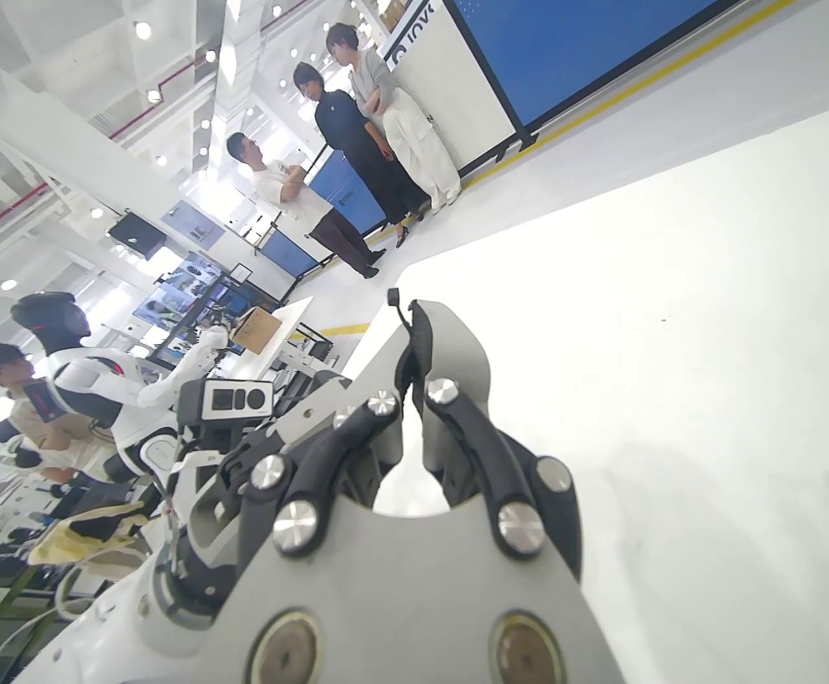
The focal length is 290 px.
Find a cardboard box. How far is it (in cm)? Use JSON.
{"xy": [257, 326], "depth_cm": 159.8}
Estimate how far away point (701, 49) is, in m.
1.494
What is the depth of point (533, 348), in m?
0.334
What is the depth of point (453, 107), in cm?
220.7
